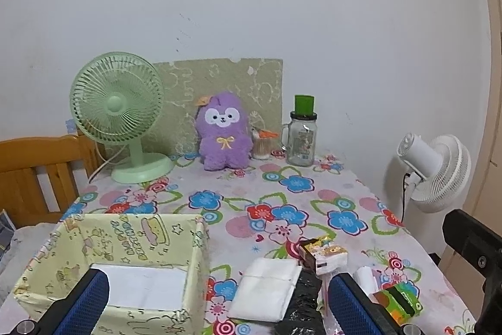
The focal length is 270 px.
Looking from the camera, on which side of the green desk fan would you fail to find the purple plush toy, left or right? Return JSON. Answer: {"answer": "left"}
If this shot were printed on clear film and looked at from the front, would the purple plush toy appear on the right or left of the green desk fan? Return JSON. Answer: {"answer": "right"}
